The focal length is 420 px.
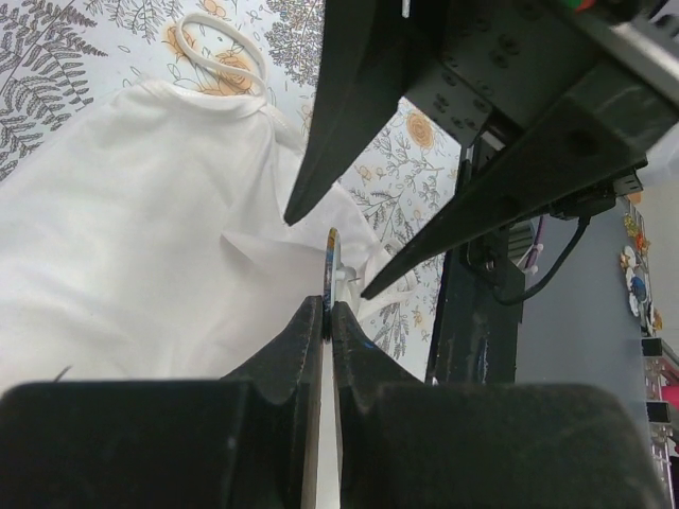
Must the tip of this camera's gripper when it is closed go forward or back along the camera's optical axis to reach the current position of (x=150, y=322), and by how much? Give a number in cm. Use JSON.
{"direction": "forward", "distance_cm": 6.7}

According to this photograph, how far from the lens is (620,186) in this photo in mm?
350

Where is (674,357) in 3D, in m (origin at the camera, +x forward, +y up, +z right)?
(0.692, -0.168, 0.578)

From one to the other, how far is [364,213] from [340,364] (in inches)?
10.36

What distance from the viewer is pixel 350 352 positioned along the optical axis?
95 millimetres

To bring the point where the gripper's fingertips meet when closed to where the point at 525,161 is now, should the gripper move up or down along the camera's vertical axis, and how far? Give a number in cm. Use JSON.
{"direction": "up", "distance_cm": 4.4}

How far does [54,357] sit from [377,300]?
0.211 meters

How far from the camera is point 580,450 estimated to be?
3.1cm

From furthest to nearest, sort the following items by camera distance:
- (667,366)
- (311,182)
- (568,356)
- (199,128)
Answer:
(667,366), (568,356), (199,128), (311,182)

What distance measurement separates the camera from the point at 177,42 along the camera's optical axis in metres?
0.270

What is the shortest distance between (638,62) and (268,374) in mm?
100

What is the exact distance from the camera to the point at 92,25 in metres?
0.237

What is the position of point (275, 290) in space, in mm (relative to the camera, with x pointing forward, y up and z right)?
(269, -20, -36)

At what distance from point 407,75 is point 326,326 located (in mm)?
108

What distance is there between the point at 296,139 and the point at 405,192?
0.397 feet

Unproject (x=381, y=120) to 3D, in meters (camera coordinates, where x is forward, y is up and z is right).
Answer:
(0.181, 0.060, 0.022)

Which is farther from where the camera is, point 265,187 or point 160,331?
point 265,187

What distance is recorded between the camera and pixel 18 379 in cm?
17.9

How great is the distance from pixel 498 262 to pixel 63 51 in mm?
413

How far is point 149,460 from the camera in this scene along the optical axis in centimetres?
3.0

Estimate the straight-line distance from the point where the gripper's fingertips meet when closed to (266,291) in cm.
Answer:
12.2

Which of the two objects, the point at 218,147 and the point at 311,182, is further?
the point at 218,147

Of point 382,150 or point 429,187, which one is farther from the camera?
point 429,187

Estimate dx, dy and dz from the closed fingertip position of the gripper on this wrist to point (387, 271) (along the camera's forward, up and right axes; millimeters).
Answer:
(18, 13, 24)

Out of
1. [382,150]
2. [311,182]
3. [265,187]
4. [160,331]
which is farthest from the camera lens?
[382,150]

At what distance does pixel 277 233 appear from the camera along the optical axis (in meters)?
0.281

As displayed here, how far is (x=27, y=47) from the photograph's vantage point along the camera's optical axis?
214mm
